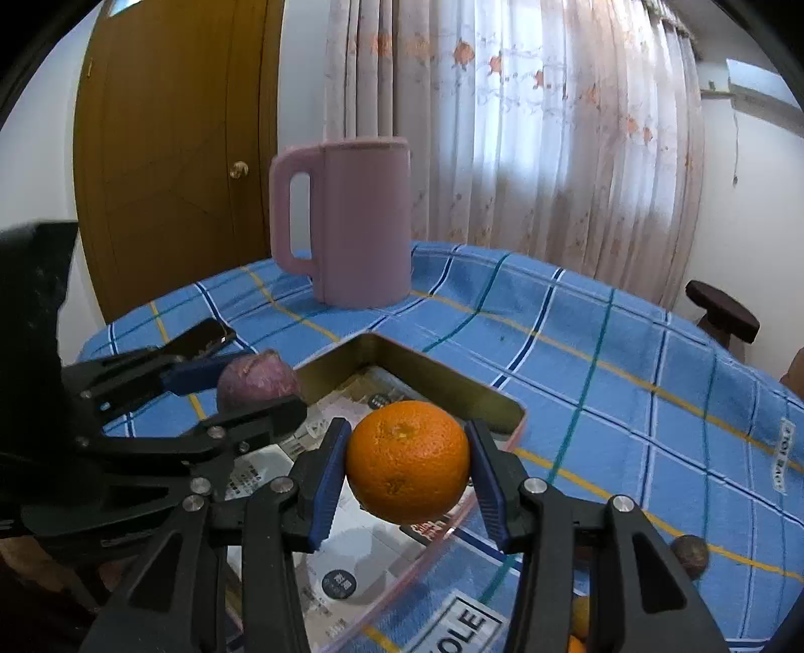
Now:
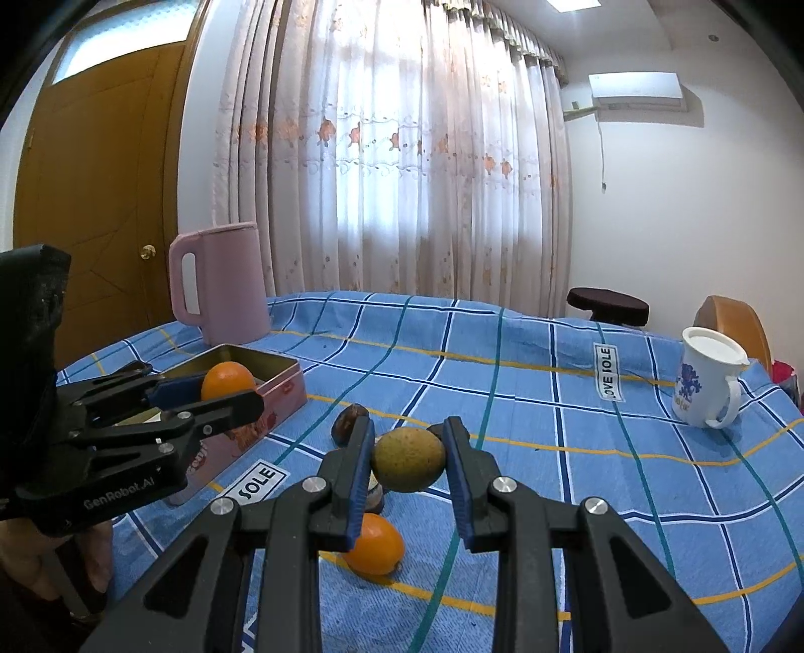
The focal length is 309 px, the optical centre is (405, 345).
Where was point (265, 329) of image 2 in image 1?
[405, 288]
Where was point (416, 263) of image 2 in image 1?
[550, 218]
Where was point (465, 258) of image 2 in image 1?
[599, 223]
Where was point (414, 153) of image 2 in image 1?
[559, 97]
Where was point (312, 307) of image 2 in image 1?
[476, 270]
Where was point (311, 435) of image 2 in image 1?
hidden
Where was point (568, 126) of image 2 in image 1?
[703, 106]
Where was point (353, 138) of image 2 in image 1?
[493, 67]
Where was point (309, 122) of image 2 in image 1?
[441, 43]
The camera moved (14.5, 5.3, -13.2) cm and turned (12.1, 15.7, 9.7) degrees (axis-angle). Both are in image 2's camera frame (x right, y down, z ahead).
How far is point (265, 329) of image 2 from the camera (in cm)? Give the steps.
Same point in image 1: (405, 288)
Lens distortion: too large to triangulate
Estimated depth ≈ 53.8 cm
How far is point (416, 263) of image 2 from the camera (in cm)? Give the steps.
Same point in image 1: (550, 218)
Lens distortion: too large to triangulate
Estimated depth ≈ 145.4 cm
